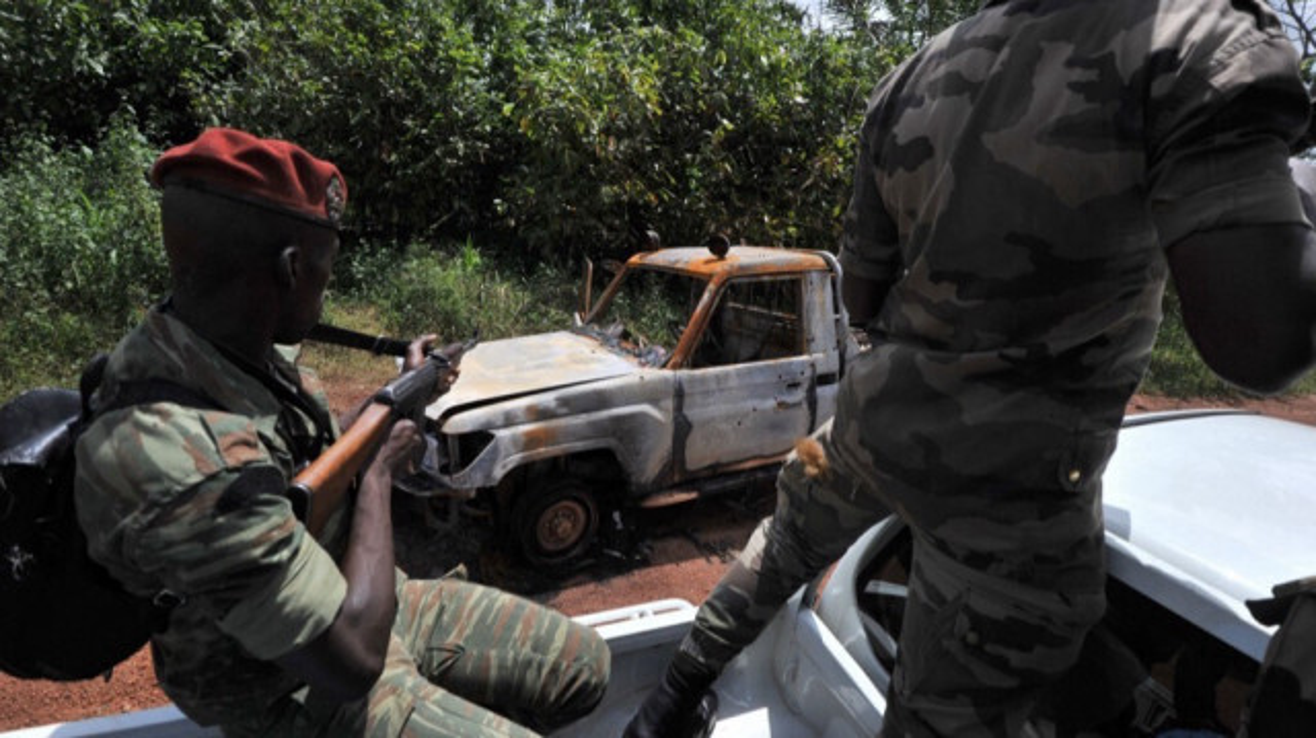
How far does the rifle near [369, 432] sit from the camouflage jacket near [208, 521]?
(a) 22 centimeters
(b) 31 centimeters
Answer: (b)
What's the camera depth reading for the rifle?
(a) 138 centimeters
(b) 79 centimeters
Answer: (a)
